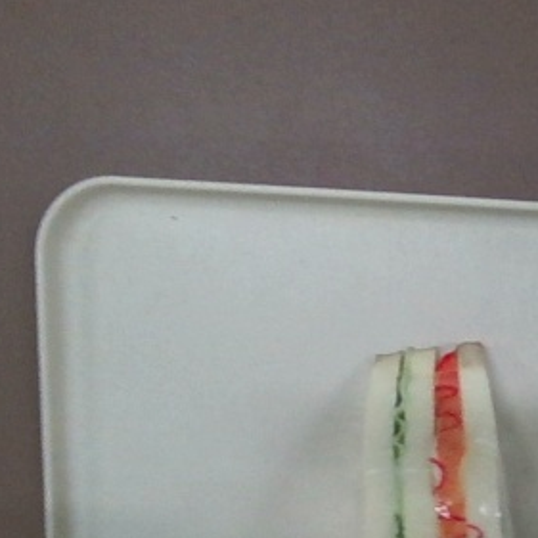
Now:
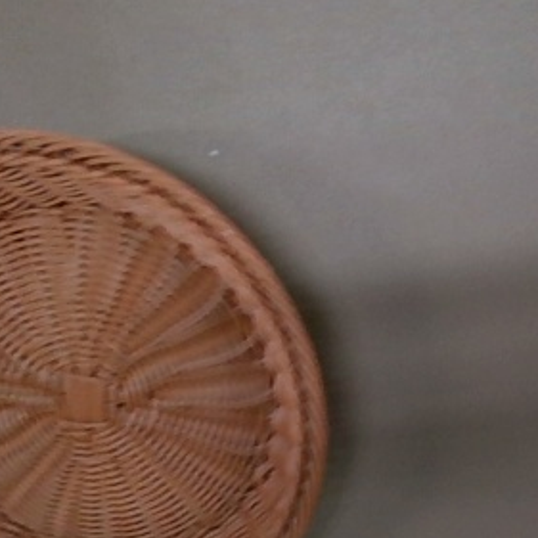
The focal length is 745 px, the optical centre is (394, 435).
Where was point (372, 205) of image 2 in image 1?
out of view
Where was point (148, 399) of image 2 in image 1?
out of view
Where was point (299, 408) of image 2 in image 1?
out of view
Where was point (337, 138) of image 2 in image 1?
out of view
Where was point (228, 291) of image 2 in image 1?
out of view
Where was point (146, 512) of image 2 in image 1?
out of view
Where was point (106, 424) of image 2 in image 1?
out of view
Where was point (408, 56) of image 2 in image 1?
out of view
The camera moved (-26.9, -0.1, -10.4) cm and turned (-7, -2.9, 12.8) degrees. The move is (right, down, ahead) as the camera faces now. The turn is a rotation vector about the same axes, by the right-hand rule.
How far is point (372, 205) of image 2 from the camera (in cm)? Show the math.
Match in image 1: out of view, so can't triangulate
Estimated depth ~ 40.6 cm
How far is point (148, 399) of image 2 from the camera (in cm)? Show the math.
Match in image 1: out of view, so can't triangulate
Estimated depth ~ 43.9 cm
